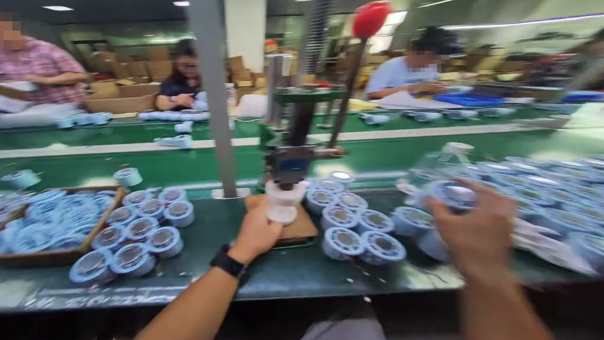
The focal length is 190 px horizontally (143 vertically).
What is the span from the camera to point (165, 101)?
3.109 feet

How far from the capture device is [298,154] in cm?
25.9

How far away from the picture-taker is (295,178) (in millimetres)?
304

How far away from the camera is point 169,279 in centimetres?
30.7

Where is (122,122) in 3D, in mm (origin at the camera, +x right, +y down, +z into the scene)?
(-1021, -362, 787)

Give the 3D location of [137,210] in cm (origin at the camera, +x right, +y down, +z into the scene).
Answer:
(-34.4, 12.5, 32.1)

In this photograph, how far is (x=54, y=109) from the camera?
2.124 feet

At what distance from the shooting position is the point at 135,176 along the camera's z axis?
43.2 cm

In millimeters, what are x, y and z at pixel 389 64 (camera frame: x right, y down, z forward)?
(594, -1003, 1555)

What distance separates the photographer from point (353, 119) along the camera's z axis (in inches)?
45.11

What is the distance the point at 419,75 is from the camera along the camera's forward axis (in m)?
1.617

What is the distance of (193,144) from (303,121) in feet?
1.953

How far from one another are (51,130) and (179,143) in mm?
906

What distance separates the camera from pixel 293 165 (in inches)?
10.96

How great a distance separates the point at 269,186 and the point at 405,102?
1414 mm
